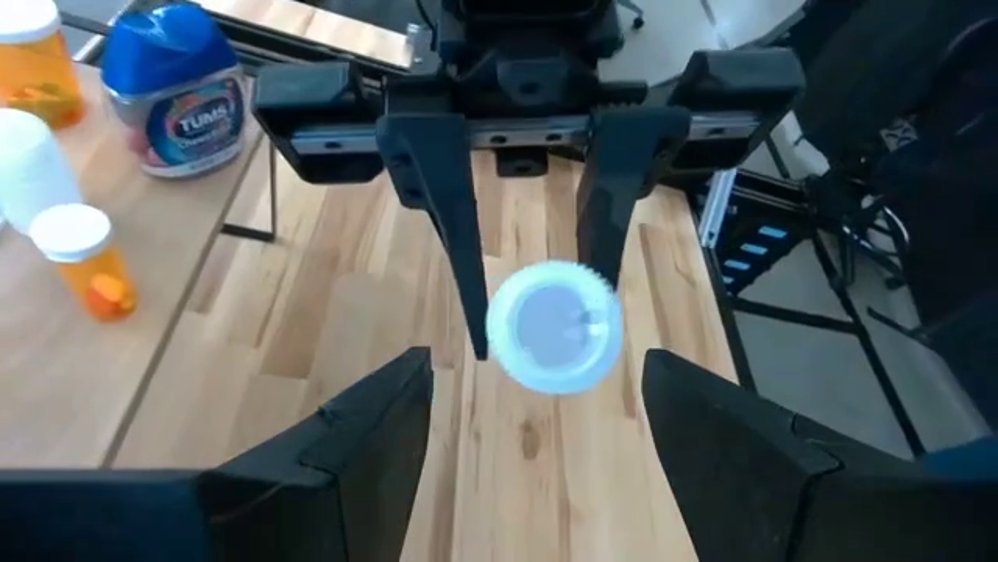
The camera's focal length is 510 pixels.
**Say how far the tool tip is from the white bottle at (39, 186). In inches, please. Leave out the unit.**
11.3

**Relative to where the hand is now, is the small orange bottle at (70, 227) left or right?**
left

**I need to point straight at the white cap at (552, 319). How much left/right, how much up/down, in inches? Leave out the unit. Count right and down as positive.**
[0.0, -0.4]

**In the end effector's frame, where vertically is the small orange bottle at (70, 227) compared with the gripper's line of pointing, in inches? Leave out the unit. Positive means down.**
-0.2

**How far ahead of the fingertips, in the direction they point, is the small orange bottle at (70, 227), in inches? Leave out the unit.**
4.4

